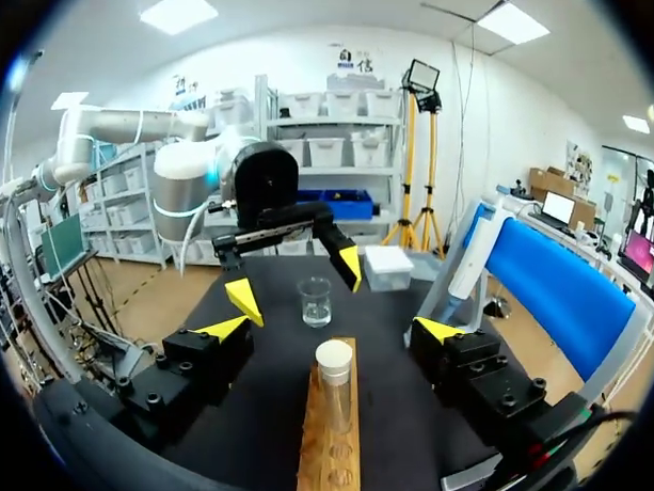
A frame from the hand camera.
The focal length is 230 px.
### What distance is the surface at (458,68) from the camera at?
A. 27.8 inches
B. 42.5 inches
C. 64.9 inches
C

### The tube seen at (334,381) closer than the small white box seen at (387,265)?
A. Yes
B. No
A

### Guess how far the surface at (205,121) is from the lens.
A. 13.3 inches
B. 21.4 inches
B

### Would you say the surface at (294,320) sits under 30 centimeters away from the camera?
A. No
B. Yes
A

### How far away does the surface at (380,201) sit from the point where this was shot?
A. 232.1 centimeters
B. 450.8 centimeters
A

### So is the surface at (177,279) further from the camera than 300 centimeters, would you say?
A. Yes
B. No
B

